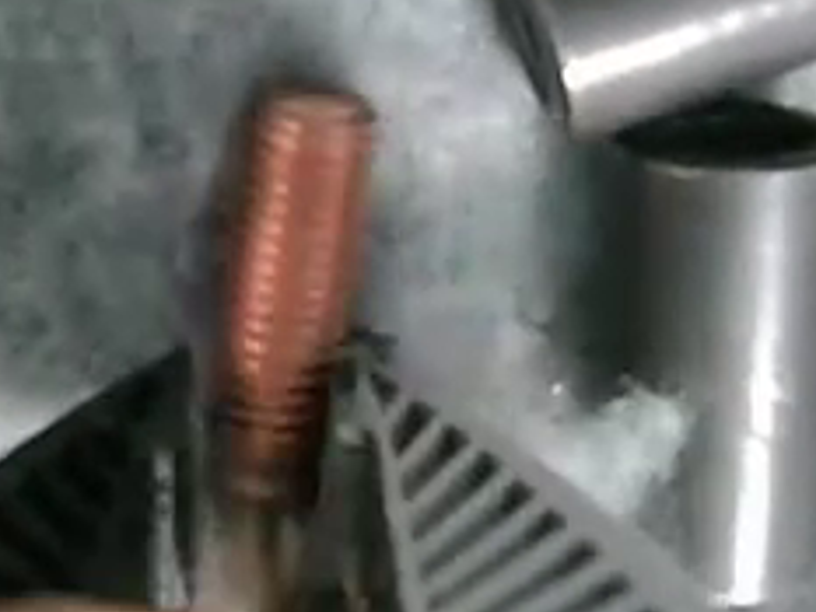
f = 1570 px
End to end, the copper bolt at [306, 176] spans about 0.032 m.
The distance between the lens and the copper bolt at [306, 176] is 0.112 m.
